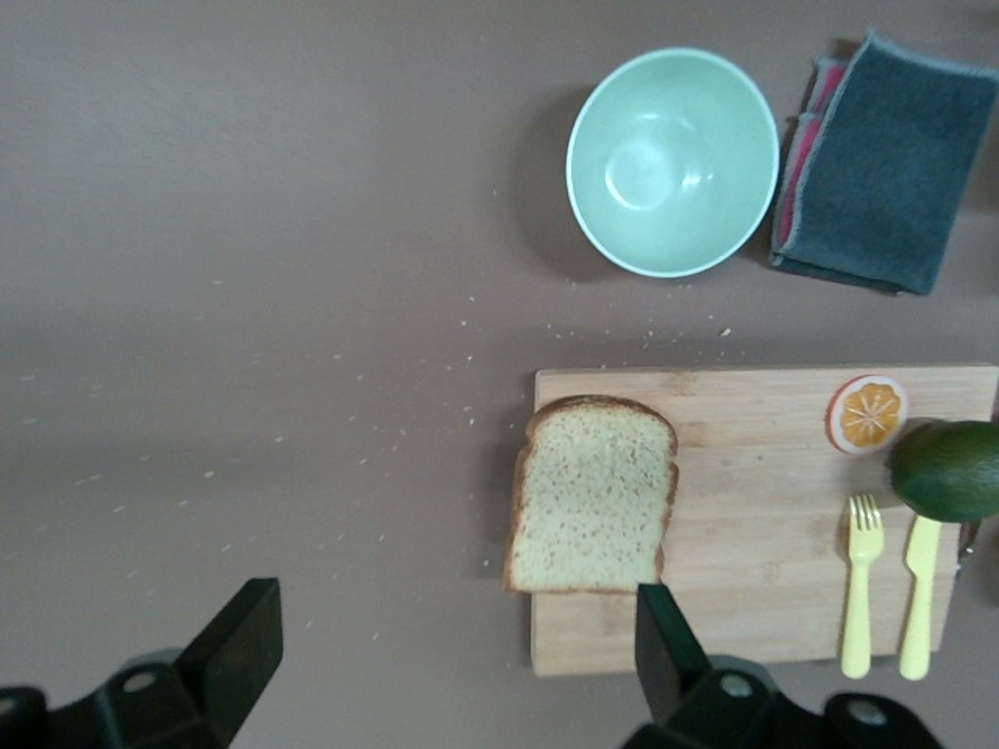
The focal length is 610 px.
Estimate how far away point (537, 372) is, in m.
0.410
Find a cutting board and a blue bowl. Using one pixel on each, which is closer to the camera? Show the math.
Cutting board: pixel (754, 545), depth ≈ 44.3 cm
Blue bowl: pixel (675, 152), depth ≈ 36.6 cm
Compare the depths: 36.6 < 44.3
Closer: blue bowl
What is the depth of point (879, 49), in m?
0.365
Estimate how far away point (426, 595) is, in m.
0.450
